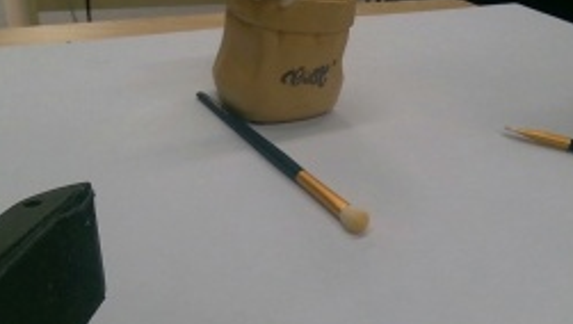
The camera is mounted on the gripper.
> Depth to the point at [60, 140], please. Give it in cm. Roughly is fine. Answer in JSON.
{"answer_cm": 27}
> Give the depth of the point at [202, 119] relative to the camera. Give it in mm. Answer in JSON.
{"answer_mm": 307}
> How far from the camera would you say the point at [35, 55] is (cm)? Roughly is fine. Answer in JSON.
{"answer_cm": 36}
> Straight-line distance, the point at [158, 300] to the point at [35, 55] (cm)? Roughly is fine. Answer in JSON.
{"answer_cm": 25}
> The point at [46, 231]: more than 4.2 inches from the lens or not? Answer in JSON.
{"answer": false}
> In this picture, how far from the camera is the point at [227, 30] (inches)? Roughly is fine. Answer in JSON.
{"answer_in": 12}
